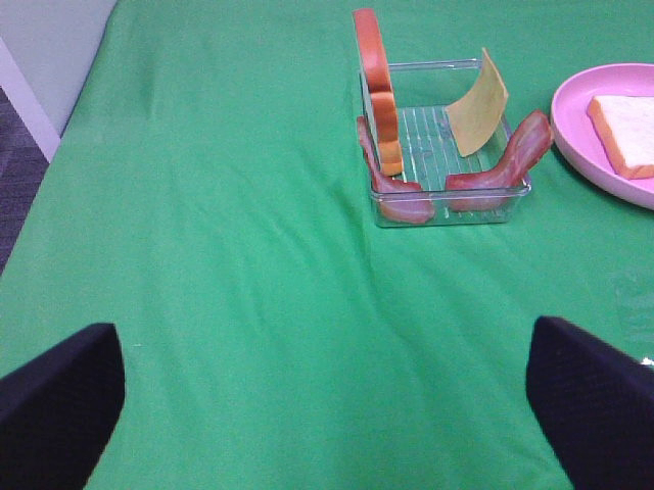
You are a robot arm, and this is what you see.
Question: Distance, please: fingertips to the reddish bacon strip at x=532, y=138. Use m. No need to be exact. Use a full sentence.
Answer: The gap between the jaw tips and the reddish bacon strip at x=532, y=138 is about 0.36 meters.

